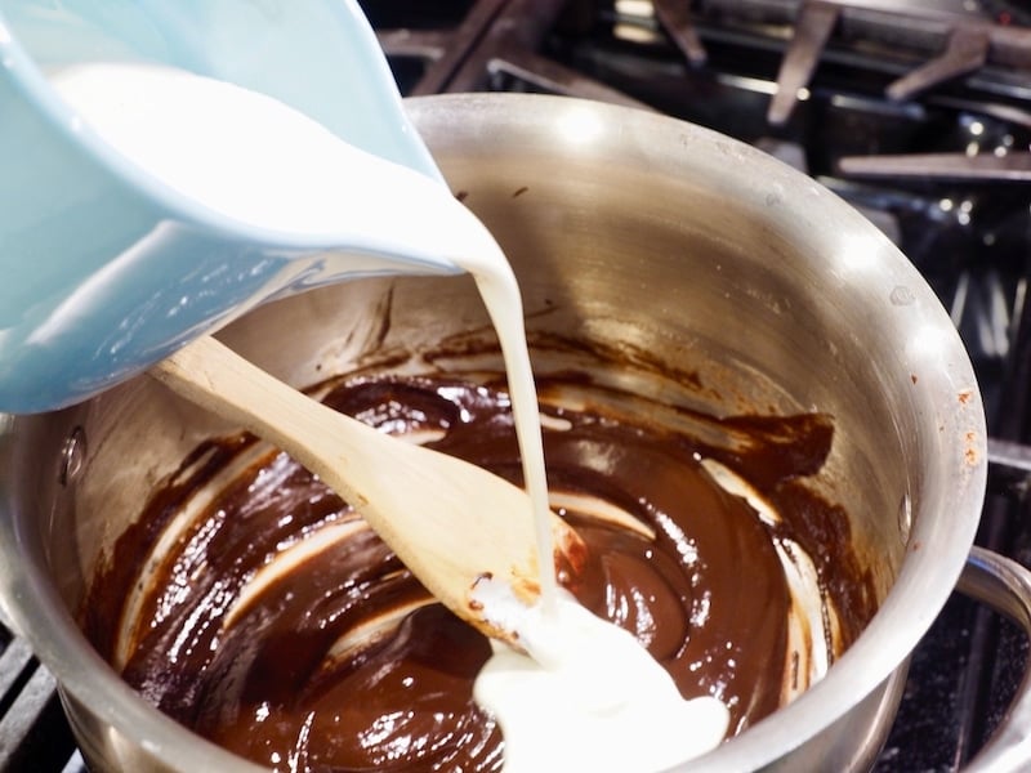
Distance of the wooden spoon from the lens?
Answer:
0.410 m
